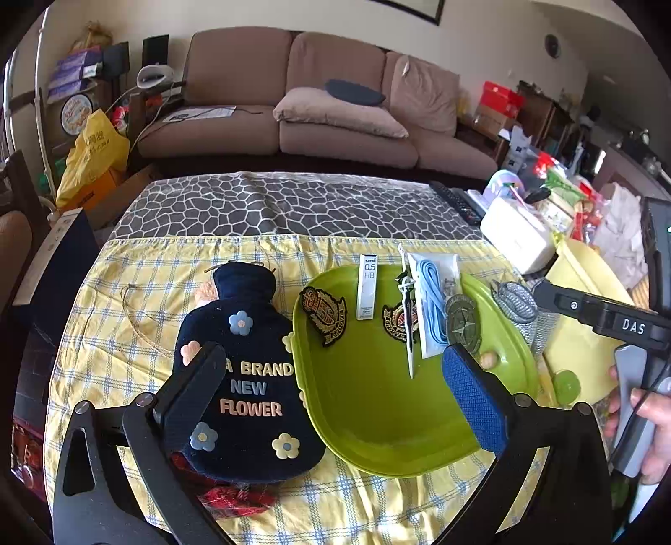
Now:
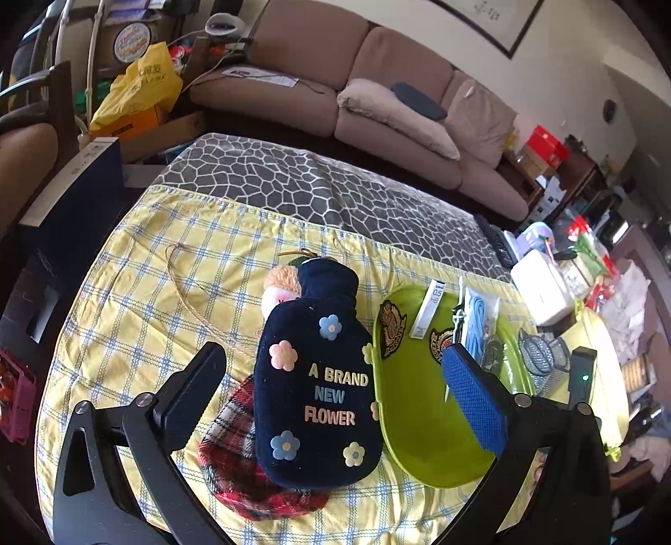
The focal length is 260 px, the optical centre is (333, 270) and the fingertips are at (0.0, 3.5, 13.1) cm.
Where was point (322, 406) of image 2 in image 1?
[240, 398]
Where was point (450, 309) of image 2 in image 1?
[394, 279]
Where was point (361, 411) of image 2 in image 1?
[289, 402]
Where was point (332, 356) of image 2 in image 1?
[248, 350]
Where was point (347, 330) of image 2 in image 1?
[259, 323]
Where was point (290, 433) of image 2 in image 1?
[205, 425]
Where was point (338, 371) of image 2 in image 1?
[256, 364]
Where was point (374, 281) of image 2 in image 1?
[310, 273]
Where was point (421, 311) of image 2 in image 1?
[359, 290]
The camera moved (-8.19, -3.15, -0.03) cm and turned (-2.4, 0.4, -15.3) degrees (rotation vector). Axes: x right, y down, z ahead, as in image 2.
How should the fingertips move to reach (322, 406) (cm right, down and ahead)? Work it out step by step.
Match in image 1: (240, 398)
Lens distortion: too large to triangulate
Depth by eye ≈ 16.6 cm
Right of the camera ≈ -0.8 cm
Down from the camera ≈ 9.7 cm
From the fingertips = (right, down, depth) − fingertips = (-0.8, 9.7, 16.6) − (0.0, 3.5, 13.1) = (-0.8, 6.2, 3.5) cm
Between the fingers? no
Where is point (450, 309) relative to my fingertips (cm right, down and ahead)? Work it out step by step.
Match in image 1: (394, 279)
Lens distortion: too large to triangulate
Depth by eye ≈ 30.7 cm
Right of the camera ≈ 15.1 cm
Down from the camera ≈ 5.0 cm
From the fingertips = (right, down, depth) − fingertips = (15.1, 5.0, 30.7) − (0.0, 3.5, 13.1) = (15.1, 1.5, 17.6) cm
Between the fingers? no
